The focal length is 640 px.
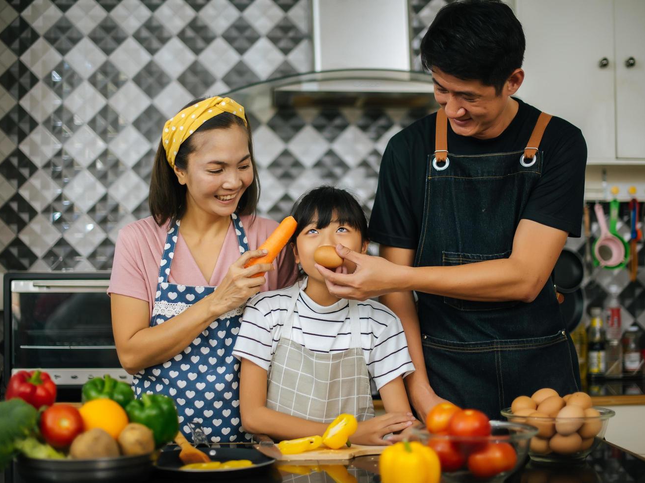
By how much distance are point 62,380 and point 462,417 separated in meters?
1.93

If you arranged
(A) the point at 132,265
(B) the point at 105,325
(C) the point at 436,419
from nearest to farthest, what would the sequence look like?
(C) the point at 436,419 → (A) the point at 132,265 → (B) the point at 105,325

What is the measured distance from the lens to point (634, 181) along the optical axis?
2944 millimetres

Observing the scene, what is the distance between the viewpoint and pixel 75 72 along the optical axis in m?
2.92

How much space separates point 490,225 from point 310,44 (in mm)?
1747

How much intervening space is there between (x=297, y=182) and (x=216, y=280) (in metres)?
1.47

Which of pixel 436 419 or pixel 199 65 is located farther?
pixel 199 65

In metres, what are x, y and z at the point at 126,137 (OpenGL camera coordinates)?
(-0.90, 0.47, -2.93)

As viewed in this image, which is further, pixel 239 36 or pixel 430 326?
pixel 239 36

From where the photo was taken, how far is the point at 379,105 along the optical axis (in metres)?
2.95

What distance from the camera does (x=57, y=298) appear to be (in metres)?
2.42

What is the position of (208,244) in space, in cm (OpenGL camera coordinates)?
(-29, -1, -163)

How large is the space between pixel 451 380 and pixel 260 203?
163 centimetres

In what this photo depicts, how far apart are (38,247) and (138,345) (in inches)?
68.3

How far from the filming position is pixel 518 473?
1003 mm

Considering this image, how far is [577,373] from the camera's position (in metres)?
1.67

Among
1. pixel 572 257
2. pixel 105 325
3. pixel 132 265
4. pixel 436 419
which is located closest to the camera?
pixel 436 419

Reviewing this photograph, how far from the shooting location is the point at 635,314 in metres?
3.03

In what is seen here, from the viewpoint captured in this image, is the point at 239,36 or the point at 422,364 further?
the point at 239,36

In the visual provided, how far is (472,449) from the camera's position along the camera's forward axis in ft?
2.83

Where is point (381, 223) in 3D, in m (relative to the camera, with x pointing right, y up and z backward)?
(0.15, 0.05, -1.61)

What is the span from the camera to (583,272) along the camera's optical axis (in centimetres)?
287

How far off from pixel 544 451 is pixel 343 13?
203cm
